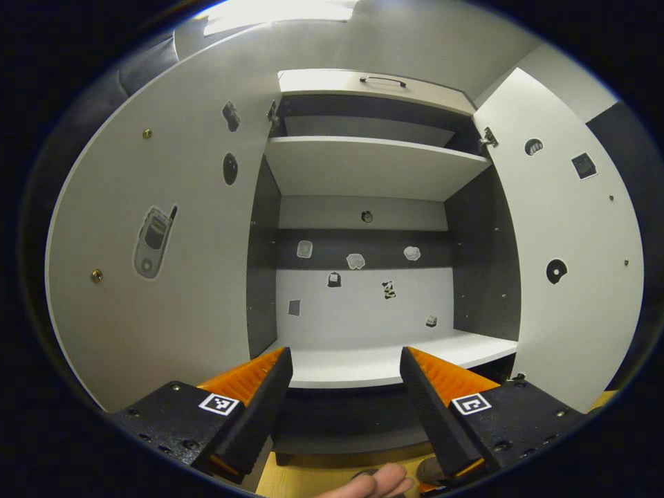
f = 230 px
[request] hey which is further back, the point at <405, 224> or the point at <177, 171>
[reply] The point at <405, 224> is further.
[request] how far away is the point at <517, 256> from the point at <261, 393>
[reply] I'd say 426 millimetres.
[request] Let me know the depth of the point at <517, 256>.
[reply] Maybe 292 millimetres.
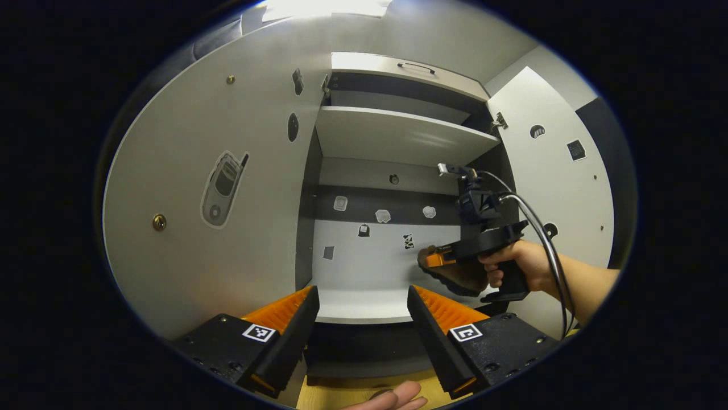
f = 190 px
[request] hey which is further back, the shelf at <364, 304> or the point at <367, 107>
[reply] The point at <367, 107> is further.
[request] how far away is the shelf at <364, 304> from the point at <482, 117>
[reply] I'd say 646 millimetres.
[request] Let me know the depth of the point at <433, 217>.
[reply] Maybe 558 millimetres.
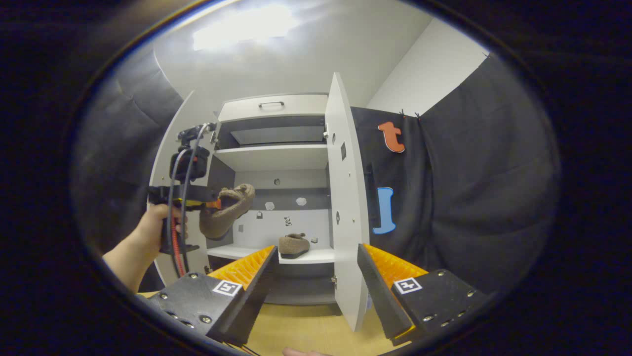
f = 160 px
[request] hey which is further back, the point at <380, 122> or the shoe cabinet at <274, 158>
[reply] The point at <380, 122> is further.
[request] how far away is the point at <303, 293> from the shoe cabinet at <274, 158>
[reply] I'd say 709 millimetres.
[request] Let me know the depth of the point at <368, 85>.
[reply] Maybe 1741 millimetres.
